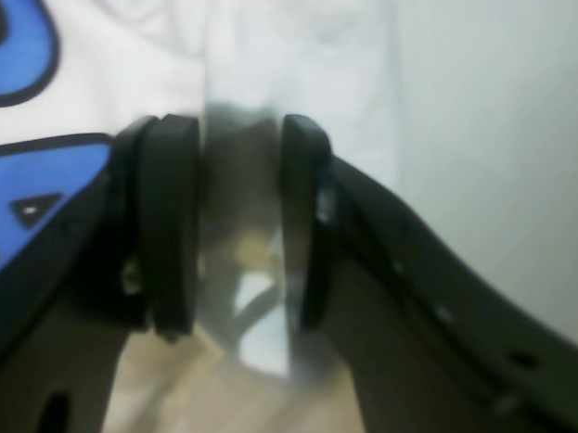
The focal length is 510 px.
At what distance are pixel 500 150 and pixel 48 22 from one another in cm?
12.7

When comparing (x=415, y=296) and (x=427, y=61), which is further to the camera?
(x=427, y=61)

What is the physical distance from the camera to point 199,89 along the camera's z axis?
123mm

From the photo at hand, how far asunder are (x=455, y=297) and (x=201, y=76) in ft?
0.271

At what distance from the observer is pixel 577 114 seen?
148mm

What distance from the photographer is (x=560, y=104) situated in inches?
5.78

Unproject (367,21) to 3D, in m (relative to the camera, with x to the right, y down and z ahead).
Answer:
(0.019, -0.048, 0.124)

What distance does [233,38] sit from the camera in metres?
0.119

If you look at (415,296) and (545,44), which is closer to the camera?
(415,296)

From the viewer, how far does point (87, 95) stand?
12.7 cm

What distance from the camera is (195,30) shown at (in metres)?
0.120

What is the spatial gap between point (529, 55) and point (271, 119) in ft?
0.251

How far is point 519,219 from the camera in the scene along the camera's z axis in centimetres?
15.3

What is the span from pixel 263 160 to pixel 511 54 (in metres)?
0.077

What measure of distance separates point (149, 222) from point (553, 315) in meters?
0.133

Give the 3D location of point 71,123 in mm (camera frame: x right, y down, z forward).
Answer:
(-56, -24, 128)

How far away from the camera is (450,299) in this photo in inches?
2.64

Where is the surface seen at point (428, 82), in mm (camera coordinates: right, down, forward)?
(38, -37, 139)

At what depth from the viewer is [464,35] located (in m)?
0.138

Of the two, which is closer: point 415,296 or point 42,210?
point 415,296

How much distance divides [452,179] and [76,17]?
0.110 metres
